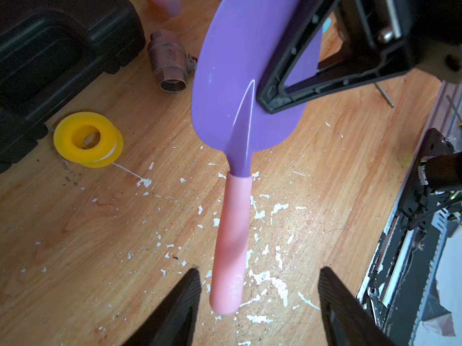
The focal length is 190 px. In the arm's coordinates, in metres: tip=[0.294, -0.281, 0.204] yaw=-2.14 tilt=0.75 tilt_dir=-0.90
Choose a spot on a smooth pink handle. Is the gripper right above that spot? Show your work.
Smooth pink handle: at (232, 237)
Going straight down, the gripper lands at: (245, 263)
Gap right in the picture ≈ -0.009 m
Gap up in the picture ≈ 0.016 m
Picture right, in the arm's axes = (cos(yaw), sin(yaw)) = (cos(-2.14), sin(-2.14)) = (-0.539, -0.842)
Picture up, in the arm's axes = (-sin(yaw), cos(yaw)) = (0.842, -0.539)
Move = gap right × picture right + gap up × picture up = -0.009 × (-0.539, -0.842) + 0.016 × (0.842, -0.539) = (0.018, -0.001) m
Goal = tip + move = (0.294, -0.281) + (0.018, -0.001) = (0.312, -0.282) m
Length of the move = √(0.018² + (-0.001)²) = 0.018 m
Lined up (within 0.02 m)? 0.018 < 0.02, so yes
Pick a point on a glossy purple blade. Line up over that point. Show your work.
Glossy purple blade: at (234, 126)
Going straight down, the gripper lands at: (245, 263)
Gap right in the picture ≈ -0.012 m
Gap up in the picture ≈ 0.075 m
Picture right, in the arm's axes = (cos(yaw), sin(yaw)) = (cos(-2.14), sin(-2.14)) = (-0.539, -0.842)
Picture up, in the arm's axes = (-sin(yaw), cos(yaw)) = (0.842, -0.539)
Move = gap right × picture right + gap up × picture up = -0.012 × (-0.539, -0.842) + 0.075 × (0.842, -0.539) = (0.070, -0.030) m
Goal = tip + move = (0.294, -0.281) + (0.070, -0.030) = (0.364, -0.311) m
Length of the move = √(0.070² + (-0.030)²) = 0.076 m
Lined up before the move (within 0.02 m)? 0.076 ≥ 0.02, so no
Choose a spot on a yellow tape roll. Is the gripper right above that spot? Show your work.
Yellow tape roll: at (82, 124)
Going straight down, the gripper lands at: (245, 263)
Gap right in the picture ≈ -0.163 m
Gap up in the picture ≈ 0.123 m
Picture right, in the arm's axes = (cos(yaw), sin(yaw)) = (cos(-2.14), sin(-2.14)) = (-0.539, -0.842)
Picture up, in the arm's axes = (-sin(yaw), cos(yaw)) = (0.842, -0.539)
Move = gap right × picture right + gap up × picture up = -0.163 × (-0.539, -0.842) + 0.123 × (0.842, -0.539) = (0.191, 0.071) m
Goal = tip + move = (0.294, -0.281) + (0.191, 0.071) = (0.485, -0.210) m
Length of the move = √(0.191² + 0.071²) = 0.204 m
Lined up (within 0.02 m)? 0.204 ≥ 0.02, so no
